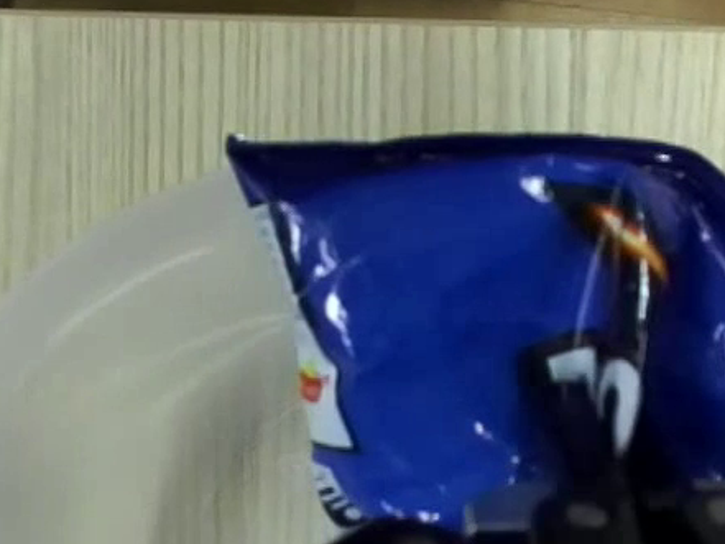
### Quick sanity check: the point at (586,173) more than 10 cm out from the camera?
yes

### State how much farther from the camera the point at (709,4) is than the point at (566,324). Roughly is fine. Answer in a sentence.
The point at (709,4) sits deeper in the scene than the point at (566,324), by 89 cm.

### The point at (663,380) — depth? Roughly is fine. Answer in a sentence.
The z-distance from the camera to the point at (663,380) is 15 cm.

